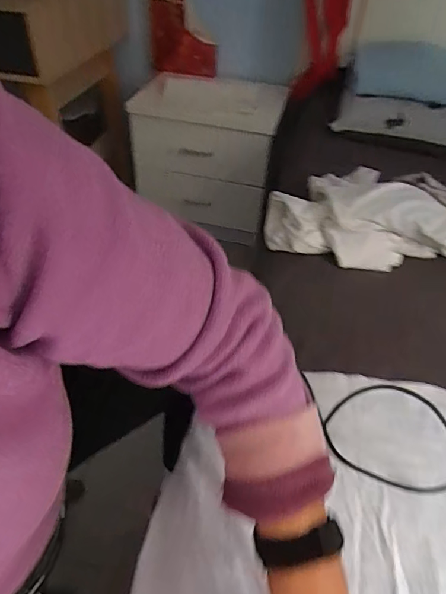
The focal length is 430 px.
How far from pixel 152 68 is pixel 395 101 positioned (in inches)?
37.14

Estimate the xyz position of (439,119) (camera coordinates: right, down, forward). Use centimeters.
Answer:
(52.2, -42.9, 103.8)

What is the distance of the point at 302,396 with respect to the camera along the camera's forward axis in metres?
0.32

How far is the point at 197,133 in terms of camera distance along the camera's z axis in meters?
1.35

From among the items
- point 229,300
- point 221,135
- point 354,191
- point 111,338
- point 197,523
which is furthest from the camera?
point 221,135

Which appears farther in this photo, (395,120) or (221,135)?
(221,135)

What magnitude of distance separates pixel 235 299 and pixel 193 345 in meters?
0.04

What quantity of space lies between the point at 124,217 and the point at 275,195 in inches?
24.17

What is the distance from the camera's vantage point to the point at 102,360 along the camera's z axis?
25.5 cm

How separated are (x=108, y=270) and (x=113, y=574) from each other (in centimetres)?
87.8

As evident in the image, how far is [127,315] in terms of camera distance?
23.5 cm

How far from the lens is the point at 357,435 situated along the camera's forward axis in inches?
20.61

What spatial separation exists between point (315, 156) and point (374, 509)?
1.16 meters

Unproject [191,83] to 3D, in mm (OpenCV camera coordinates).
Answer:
(-104, -712, 1434)

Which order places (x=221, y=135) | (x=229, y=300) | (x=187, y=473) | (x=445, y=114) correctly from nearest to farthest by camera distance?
(x=229, y=300) → (x=187, y=473) → (x=445, y=114) → (x=221, y=135)

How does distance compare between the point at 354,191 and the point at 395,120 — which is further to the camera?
the point at 395,120

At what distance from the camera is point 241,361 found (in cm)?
29.3

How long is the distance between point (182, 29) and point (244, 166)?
55.9 cm

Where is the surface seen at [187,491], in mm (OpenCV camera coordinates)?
(-40, 219, 478)

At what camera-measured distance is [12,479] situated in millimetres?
257

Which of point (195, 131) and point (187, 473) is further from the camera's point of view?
point (195, 131)

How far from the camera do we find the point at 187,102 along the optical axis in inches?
55.08

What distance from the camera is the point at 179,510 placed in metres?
0.47
